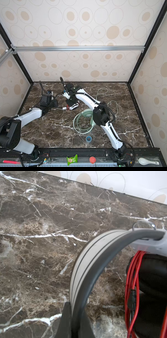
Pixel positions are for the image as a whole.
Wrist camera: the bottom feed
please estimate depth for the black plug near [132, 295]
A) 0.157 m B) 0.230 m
A

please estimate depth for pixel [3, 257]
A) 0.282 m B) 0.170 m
B

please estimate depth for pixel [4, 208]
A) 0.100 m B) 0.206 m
B

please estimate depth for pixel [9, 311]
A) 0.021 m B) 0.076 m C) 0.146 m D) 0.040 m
C

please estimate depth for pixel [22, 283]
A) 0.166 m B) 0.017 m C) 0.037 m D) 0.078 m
A

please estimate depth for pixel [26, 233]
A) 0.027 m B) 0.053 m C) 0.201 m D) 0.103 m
C

